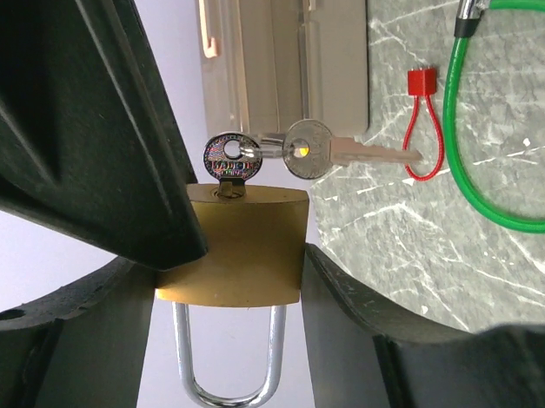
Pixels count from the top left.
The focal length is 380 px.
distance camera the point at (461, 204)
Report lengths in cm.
45.2 cm
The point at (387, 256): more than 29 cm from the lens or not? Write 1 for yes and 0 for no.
1
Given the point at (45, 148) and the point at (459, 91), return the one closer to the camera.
The point at (45, 148)
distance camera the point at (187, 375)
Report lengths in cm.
16.5 cm
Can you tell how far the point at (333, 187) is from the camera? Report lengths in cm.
70.6 cm
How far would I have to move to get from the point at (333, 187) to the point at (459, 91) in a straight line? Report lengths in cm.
30.5 cm
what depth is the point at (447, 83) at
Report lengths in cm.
43.7 cm
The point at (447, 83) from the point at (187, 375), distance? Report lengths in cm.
41.8 cm
